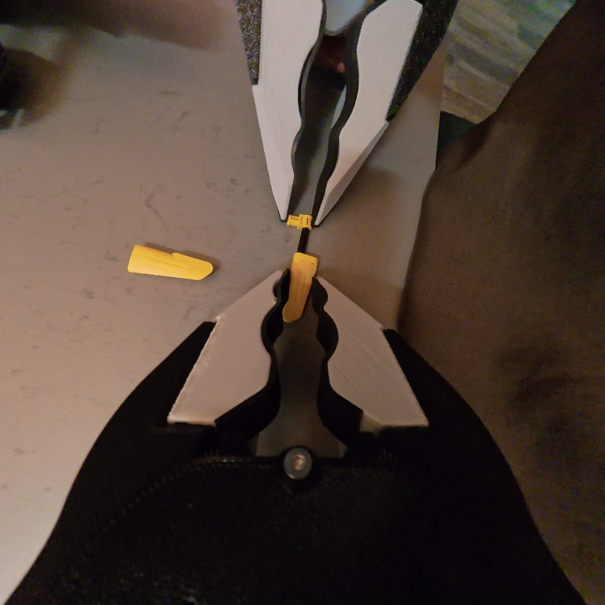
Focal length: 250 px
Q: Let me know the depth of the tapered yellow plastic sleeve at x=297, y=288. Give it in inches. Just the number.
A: 5.8
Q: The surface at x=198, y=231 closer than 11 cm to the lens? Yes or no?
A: no
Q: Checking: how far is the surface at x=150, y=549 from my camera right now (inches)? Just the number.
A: 1.6
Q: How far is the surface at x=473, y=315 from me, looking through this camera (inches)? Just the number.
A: 5.7
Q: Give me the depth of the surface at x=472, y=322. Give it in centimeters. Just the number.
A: 14.3
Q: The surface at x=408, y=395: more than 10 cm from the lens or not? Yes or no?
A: no
